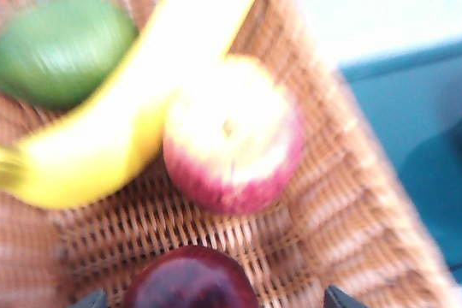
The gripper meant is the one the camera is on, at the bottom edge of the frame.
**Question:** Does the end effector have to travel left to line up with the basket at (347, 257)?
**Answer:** No

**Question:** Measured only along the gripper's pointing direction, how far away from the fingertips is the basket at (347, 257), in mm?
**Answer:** 71 mm from the fingertips.

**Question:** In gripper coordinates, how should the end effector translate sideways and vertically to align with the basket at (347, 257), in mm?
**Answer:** Move the gripper 65 mm right and 23 mm down.

